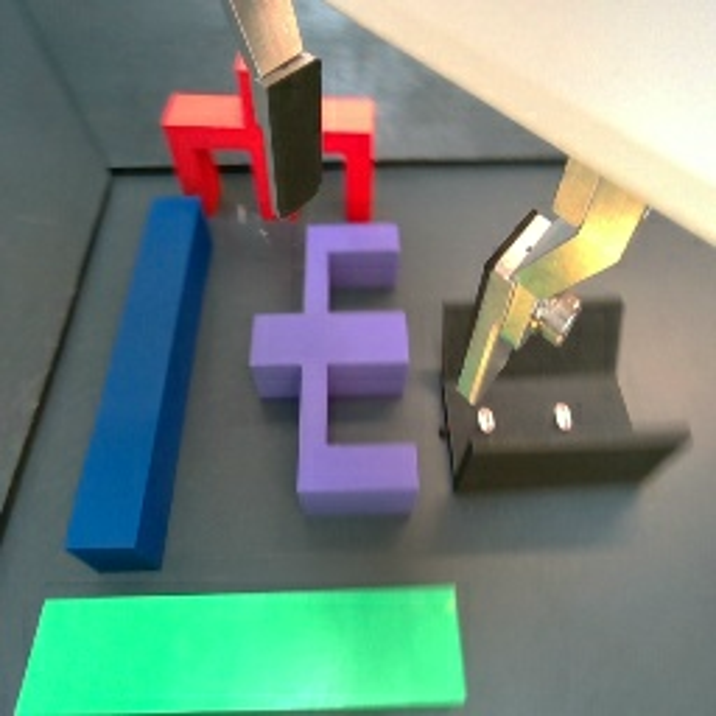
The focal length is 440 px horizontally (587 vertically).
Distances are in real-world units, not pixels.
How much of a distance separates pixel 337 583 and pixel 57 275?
0.877 feet

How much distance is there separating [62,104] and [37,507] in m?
0.26

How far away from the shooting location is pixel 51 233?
0.33m

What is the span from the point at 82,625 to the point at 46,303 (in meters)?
0.19

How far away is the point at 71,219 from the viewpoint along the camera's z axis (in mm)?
348

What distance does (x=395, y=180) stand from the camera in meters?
0.39

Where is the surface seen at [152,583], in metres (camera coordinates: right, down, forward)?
(-0.113, 0.095, 0.249)

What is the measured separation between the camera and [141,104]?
0.38 meters

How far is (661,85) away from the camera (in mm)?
54

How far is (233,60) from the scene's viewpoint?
0.38m

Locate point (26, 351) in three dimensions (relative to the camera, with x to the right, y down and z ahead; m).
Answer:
(-0.219, -0.005, 0.294)

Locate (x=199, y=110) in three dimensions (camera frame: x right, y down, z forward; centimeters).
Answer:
(-11.2, -14.1, 32.6)

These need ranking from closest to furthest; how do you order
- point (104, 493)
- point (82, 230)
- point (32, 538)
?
point (104, 493), point (32, 538), point (82, 230)

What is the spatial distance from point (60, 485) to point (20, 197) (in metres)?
0.17

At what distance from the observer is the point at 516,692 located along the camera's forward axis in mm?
226

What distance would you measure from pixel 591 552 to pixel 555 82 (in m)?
0.25

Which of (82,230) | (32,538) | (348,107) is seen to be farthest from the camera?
(82,230)

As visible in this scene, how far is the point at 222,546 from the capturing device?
0.845ft

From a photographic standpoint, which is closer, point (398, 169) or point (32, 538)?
point (32, 538)

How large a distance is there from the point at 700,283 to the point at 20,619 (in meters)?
0.49

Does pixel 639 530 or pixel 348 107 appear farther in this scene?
pixel 348 107

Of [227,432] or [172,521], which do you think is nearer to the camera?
[172,521]

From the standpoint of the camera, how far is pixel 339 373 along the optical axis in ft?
0.92
